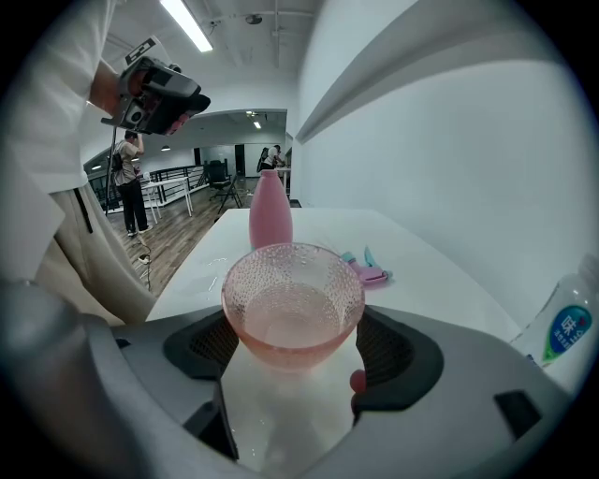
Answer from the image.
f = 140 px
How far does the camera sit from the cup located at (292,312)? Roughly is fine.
0.1 m
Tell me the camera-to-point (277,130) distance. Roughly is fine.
4.2 m
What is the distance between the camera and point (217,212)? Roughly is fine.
2.8 m
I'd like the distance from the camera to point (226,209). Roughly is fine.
3.0 m
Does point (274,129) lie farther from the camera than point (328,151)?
yes
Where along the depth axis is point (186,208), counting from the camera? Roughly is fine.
3.0 m
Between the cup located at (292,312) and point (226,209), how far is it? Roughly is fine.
3.3 m
